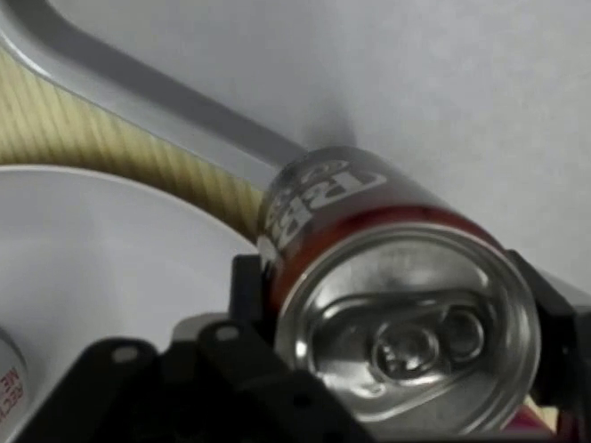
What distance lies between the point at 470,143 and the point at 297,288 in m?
0.154

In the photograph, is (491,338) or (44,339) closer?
(491,338)

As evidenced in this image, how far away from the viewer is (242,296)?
141 mm

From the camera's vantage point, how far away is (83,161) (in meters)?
0.263

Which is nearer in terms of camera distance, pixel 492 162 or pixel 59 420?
pixel 59 420

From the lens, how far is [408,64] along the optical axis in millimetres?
256

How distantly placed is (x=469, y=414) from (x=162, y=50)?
0.582ft

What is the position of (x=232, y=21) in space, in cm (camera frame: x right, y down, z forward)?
(-2.4, -7.6, 24.9)

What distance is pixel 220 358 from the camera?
0.115 m

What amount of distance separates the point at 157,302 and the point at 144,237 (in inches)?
1.17

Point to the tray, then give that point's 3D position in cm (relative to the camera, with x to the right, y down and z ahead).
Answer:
(481, 41), at (7.1, -6.9, 25.5)

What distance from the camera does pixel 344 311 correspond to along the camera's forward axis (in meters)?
0.137

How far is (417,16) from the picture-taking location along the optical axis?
0.251m

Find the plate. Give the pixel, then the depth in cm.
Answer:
(64, 236), 26.7 cm

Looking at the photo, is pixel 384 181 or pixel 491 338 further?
pixel 384 181

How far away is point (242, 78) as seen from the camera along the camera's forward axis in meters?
0.254

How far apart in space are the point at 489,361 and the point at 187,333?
0.063m

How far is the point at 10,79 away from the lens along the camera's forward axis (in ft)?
0.832

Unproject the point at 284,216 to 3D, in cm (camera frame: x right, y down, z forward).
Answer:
(-0.3, -0.1, 17.2)
